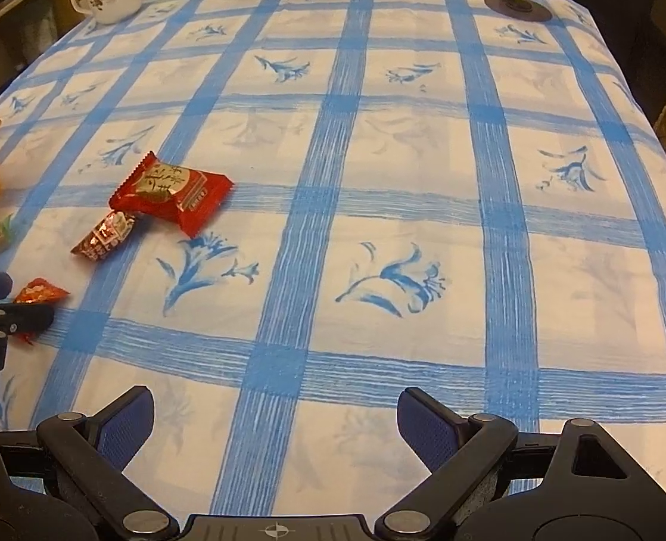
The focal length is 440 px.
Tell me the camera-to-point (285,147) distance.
312 millimetres.

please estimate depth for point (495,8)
453 millimetres.

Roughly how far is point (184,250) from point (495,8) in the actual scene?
469 millimetres.

